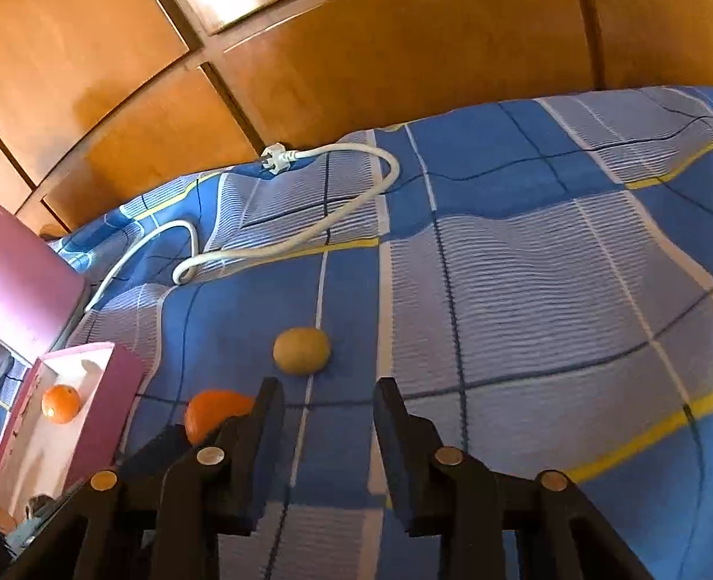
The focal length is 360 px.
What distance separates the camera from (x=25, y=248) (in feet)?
0.910

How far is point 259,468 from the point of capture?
0.255 ft

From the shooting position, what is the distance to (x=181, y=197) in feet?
1.270

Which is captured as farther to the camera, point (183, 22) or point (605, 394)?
point (183, 22)

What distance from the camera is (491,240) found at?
196 mm

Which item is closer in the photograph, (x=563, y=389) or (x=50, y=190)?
(x=563, y=389)

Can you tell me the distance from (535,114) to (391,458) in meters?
0.299

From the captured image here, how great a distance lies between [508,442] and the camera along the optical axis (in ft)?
0.415

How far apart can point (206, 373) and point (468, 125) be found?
28.0 centimetres

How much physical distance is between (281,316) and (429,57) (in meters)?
0.276

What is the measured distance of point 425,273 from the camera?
0.652 feet

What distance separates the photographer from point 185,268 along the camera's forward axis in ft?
0.805

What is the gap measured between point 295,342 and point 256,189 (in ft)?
0.730

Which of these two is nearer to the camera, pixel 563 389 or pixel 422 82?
pixel 563 389

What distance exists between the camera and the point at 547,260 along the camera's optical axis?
17.5 cm

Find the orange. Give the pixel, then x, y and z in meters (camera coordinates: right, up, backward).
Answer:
[212, 413], at (-0.065, -0.056, -0.148)

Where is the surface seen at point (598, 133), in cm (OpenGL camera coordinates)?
(19.9, 12.5, -22.1)

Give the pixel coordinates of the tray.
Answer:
(107, 410)

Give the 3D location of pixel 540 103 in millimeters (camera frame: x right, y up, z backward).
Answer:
(172, 168, -266)

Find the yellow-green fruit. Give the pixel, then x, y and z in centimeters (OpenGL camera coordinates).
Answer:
(302, 349), at (-2.7, -3.0, -17.8)
